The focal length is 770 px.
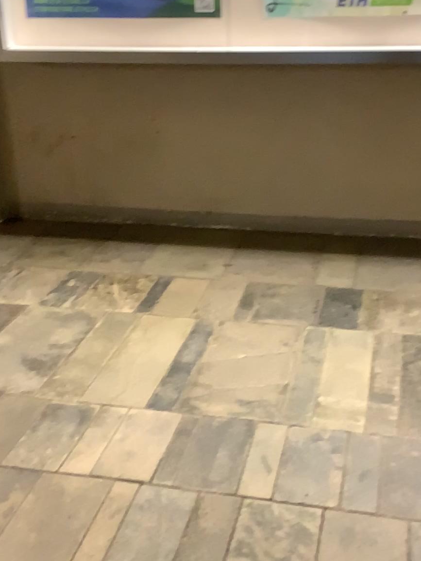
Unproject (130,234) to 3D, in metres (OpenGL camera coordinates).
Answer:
(-0.36, 0.21, -3.43)

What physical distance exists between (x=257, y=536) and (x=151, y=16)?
2.24 meters

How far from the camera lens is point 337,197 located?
3293 mm

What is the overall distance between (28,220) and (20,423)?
69.4 inches

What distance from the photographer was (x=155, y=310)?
2690 millimetres

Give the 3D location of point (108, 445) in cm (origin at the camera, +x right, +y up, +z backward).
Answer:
(-26, -42, -196)

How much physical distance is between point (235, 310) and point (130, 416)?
721mm

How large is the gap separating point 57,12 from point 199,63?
64cm

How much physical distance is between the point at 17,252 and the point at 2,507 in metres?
1.69

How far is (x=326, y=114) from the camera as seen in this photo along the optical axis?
3.17 meters

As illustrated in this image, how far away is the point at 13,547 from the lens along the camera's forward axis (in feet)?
5.35

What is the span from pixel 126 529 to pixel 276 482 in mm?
370

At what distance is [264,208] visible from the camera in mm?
3386

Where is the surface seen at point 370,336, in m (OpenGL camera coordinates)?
(0.52, -0.18, -2.47)

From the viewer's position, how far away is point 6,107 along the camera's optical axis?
3481 millimetres

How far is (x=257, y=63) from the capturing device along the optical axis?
312 cm

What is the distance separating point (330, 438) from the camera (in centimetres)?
197

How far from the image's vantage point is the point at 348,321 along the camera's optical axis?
8.44 feet
